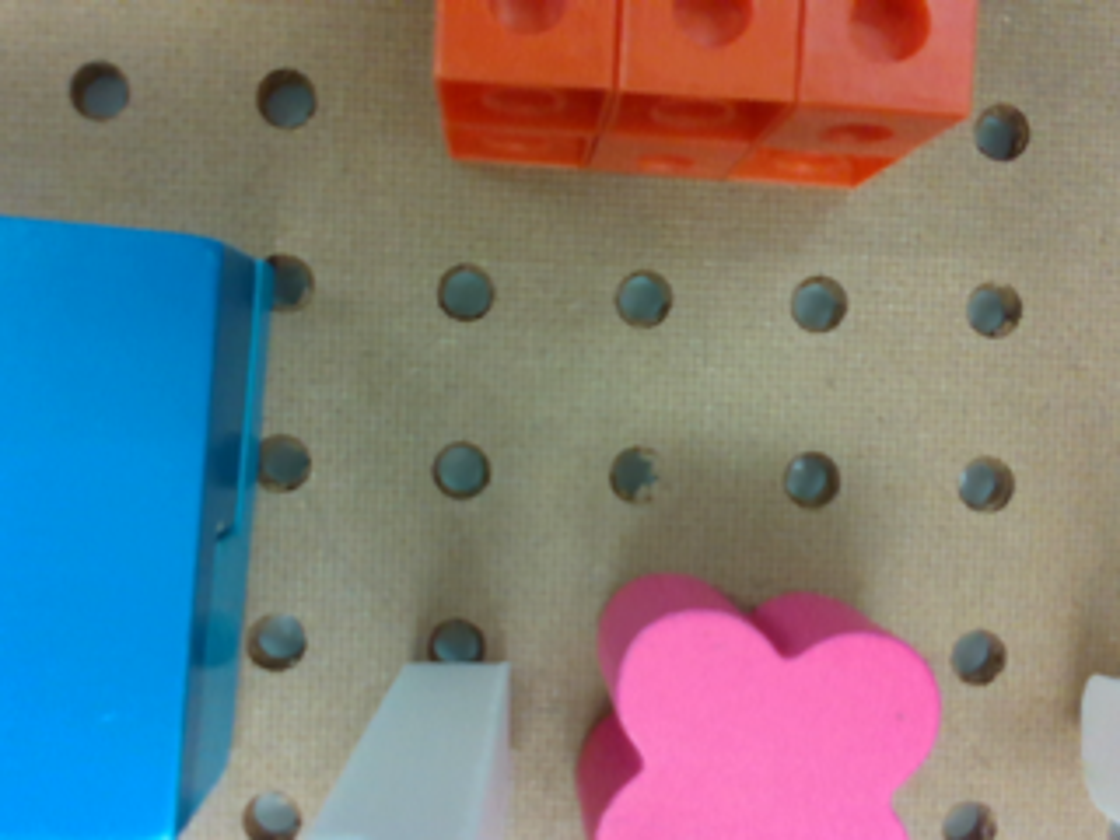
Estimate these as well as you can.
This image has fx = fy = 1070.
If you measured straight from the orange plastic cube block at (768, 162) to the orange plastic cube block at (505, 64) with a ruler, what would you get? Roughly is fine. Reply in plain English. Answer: 2in or so.
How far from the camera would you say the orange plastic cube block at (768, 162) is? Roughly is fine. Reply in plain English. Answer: Roughly 6in.
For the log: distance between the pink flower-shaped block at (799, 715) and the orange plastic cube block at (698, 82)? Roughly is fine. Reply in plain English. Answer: Somewhere around 3in.
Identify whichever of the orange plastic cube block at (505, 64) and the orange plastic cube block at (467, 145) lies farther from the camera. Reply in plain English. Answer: The orange plastic cube block at (467, 145) is more distant.
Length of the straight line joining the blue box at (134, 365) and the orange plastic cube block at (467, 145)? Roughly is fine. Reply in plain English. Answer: Roughly 2in.
